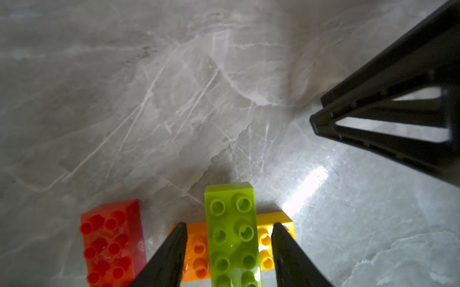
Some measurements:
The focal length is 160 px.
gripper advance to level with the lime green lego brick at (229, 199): 1.3 cm.
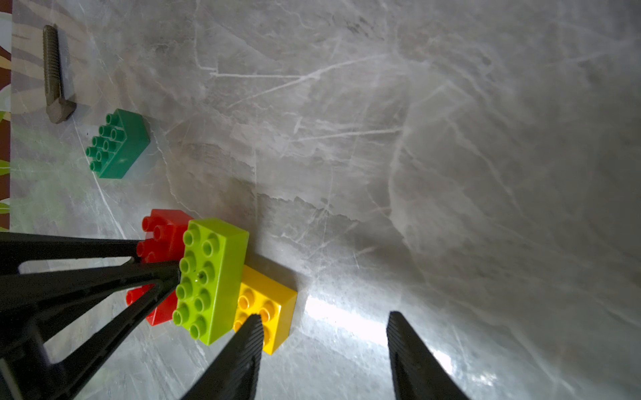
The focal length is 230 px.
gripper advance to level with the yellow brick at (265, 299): 3.4 cm.
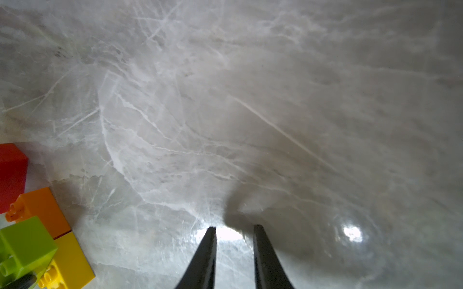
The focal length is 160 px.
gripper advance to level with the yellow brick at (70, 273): 1.8 cm.
